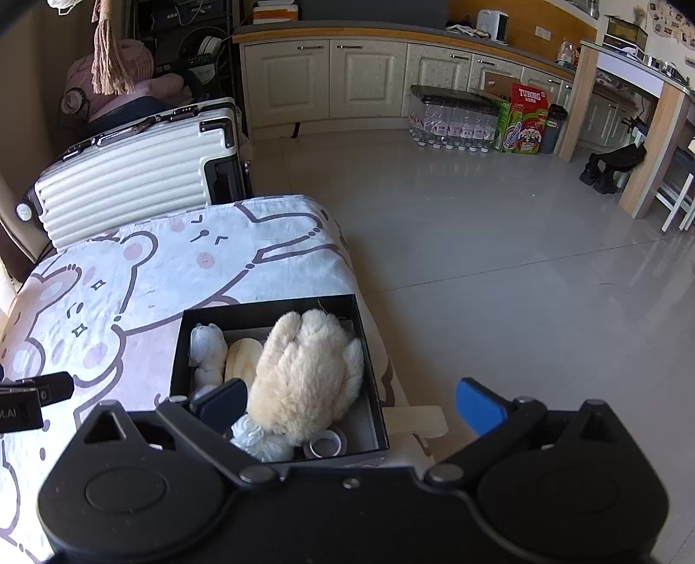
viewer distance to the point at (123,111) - 531 mm
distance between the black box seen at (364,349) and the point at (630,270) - 1084 mm
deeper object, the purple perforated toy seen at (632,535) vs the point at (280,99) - Purple perforated toy not found
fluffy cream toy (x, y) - (304,373)
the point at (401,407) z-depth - 354 mm
